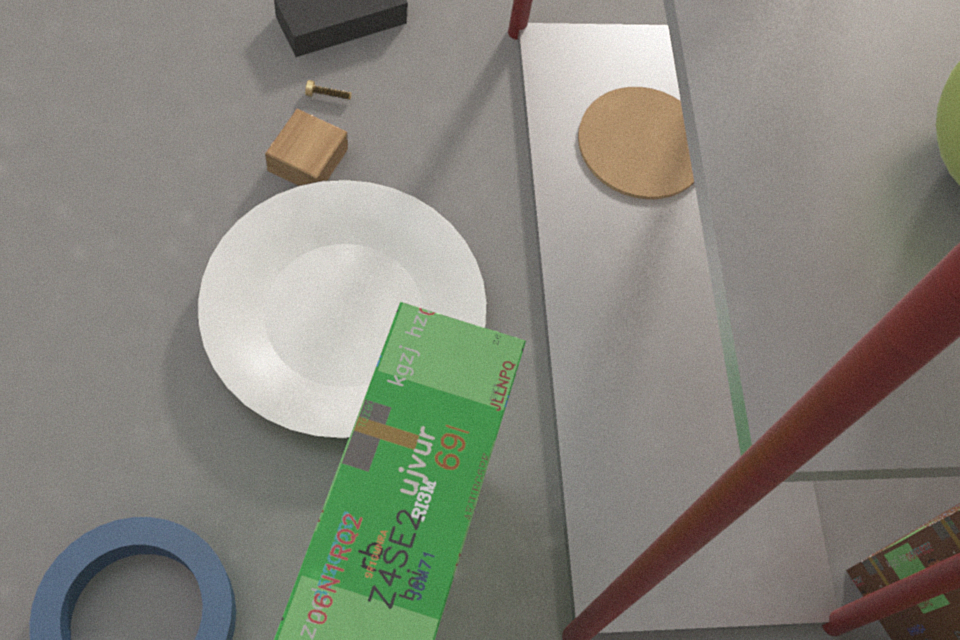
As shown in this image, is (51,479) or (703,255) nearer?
(51,479)

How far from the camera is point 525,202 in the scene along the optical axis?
75.5cm

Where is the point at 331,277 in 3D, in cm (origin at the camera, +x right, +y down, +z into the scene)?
(-9.9, -2.8, 71.0)

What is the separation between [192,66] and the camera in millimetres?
776

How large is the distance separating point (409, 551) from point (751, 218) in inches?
7.45

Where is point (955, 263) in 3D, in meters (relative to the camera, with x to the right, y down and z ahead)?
(0.094, -0.011, 0.211)

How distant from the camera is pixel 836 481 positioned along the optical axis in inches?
27.08

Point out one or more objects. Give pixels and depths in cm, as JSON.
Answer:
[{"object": "block", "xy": [306, 150], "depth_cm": 72.7}, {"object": "plate", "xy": [326, 296], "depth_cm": 70.4}]

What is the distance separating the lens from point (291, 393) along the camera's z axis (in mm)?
666

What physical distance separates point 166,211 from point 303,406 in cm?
17.5

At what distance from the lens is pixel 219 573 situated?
1.974 feet

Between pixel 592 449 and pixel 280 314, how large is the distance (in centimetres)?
21.9

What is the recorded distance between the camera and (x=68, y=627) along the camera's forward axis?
600 millimetres

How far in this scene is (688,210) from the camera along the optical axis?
2.466 ft

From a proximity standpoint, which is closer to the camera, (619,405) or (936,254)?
(936,254)

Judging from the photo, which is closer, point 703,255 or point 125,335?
point 125,335

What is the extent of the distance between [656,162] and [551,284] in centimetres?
12.6

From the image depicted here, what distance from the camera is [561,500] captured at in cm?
66.3
